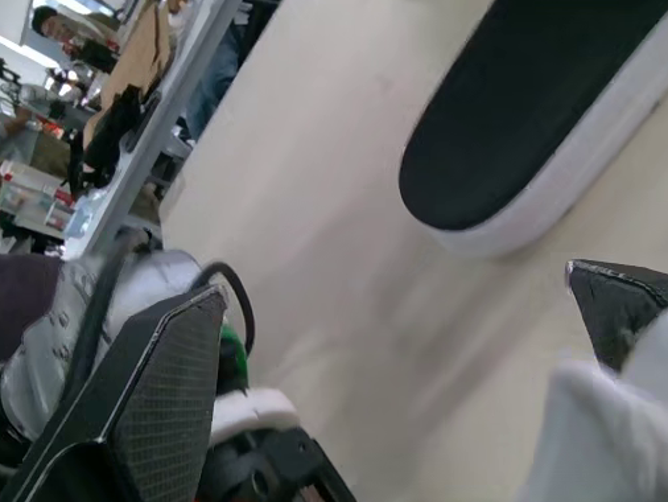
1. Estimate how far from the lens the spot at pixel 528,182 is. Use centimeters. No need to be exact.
17
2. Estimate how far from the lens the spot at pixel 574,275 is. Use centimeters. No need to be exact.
10
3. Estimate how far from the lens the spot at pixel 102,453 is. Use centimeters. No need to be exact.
6
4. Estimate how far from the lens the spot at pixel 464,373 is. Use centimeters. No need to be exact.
19
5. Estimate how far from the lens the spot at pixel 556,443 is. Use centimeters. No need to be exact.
7
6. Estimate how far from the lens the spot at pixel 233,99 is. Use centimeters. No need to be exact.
65
